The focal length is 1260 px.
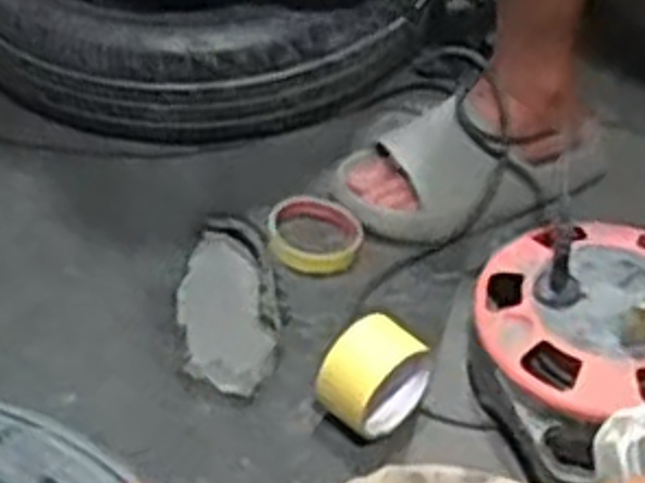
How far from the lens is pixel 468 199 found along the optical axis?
1.156 metres

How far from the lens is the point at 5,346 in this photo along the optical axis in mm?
1011

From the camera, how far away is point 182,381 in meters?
1.028

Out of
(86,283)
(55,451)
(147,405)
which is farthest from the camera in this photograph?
(86,283)

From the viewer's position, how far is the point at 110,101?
1.207 metres

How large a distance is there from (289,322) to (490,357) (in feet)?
0.618

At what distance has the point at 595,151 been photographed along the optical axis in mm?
1255

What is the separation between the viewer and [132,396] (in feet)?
3.235

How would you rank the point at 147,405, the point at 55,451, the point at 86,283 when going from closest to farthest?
the point at 55,451 < the point at 147,405 < the point at 86,283

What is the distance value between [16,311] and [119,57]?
0.892 feet

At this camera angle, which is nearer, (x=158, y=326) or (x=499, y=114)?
(x=158, y=326)

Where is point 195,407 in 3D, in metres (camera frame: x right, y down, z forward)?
(-0.102, 0.133, 1.006)

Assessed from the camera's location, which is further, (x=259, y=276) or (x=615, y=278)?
(x=259, y=276)

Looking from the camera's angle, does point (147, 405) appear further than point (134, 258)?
No

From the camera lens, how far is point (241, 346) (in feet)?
3.506

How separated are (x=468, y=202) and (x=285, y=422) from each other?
285 millimetres

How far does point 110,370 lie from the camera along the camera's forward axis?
3.293ft

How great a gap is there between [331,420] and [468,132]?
12.25 inches

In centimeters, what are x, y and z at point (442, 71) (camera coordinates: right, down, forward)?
(12.5, -17.8, 131.3)

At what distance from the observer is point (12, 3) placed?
46.42 inches

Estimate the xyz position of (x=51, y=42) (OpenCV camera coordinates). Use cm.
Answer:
(-25.7, -18.8, 117.8)

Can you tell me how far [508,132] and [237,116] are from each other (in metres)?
0.260

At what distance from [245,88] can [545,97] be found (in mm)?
281
